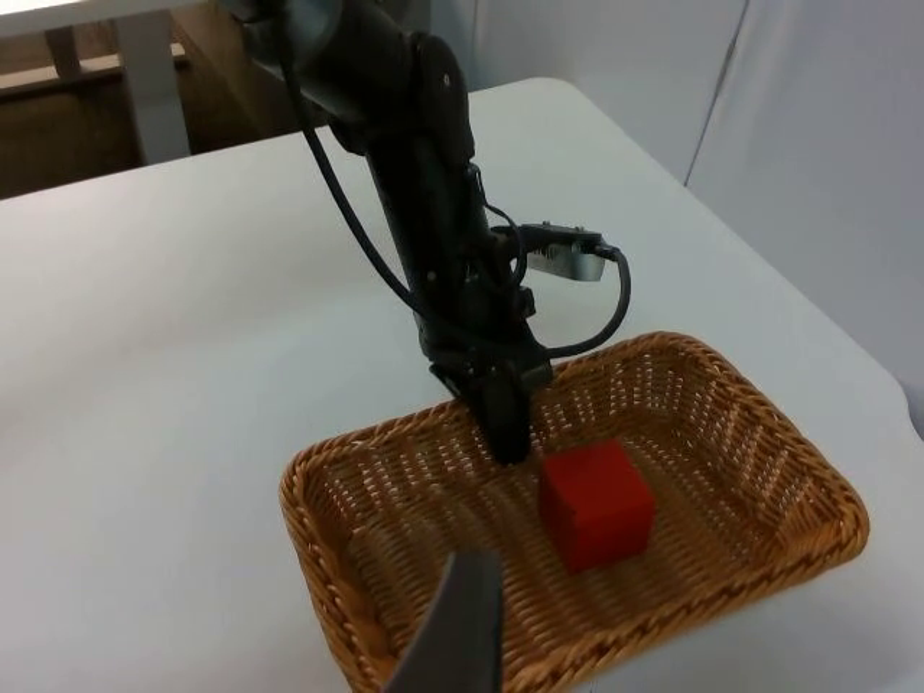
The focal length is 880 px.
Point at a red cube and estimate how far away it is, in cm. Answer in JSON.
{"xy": [595, 503], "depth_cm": 50.3}
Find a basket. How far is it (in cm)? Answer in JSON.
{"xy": [542, 612], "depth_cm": 51.3}
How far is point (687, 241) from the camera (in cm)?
77.5
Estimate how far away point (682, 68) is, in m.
0.786
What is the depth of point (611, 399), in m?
0.587
